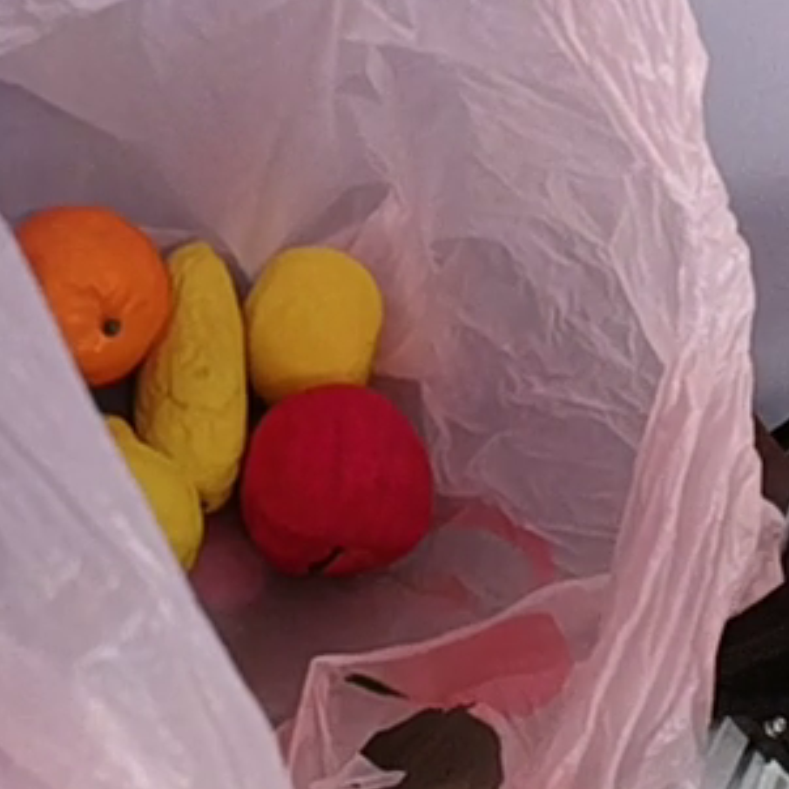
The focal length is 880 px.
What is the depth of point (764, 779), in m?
0.40
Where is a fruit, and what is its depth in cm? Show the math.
Pixel: (100, 275)
Opposite edges: (68, 206), (142, 359)
Size in pixels = √((142 - 68)² + (359 - 206)²) = 170 px
Actual size ≈ 6.6 cm
Distance from the camera = focal length · actual size / size in pixels = 880 · 6.6 / 170 = 34.2 cm
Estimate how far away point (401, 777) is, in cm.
31.5
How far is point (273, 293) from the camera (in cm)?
36.9
